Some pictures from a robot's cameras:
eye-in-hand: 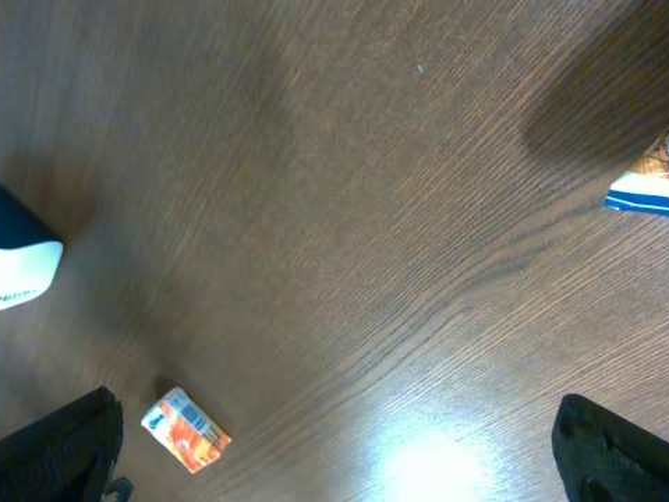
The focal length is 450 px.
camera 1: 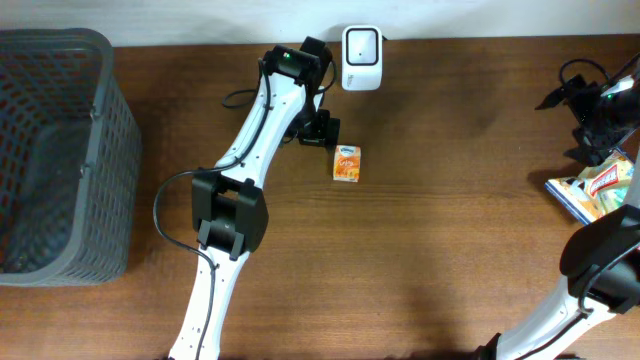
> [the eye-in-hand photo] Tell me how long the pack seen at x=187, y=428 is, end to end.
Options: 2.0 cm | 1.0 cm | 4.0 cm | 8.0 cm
8.0 cm
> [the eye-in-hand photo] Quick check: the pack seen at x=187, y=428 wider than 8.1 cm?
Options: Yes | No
No
